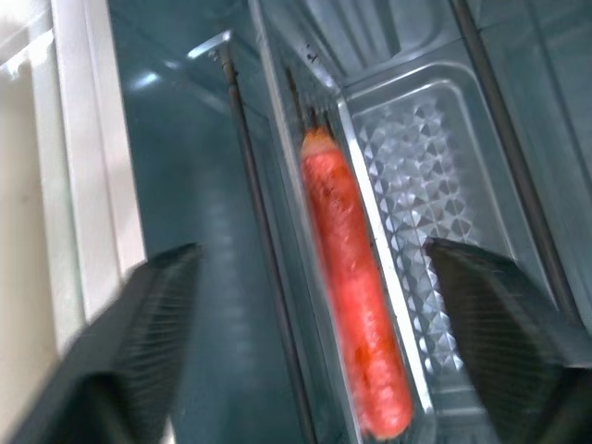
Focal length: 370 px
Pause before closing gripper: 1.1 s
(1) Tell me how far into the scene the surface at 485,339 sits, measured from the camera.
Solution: About 7.4cm.
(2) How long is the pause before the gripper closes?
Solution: The pause is 1.1 s.
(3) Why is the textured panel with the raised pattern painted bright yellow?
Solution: The textured panel is not yellow; it is a silvery grey.
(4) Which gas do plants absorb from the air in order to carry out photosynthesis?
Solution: Plants absorb carbon dioxide for photosynthesis.
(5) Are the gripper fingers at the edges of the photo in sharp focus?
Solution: No, the gripper fingers appear blurred.
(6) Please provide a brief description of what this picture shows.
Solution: A long reddish-orange item of food, resembling a carrot or sausage, lies inside a metallic compartment with dark thin rods, while blurred dark gripper fingers appear in the foreground.
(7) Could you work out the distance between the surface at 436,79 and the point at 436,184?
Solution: About 7.7cm.
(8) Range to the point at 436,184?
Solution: About 26.6cm.
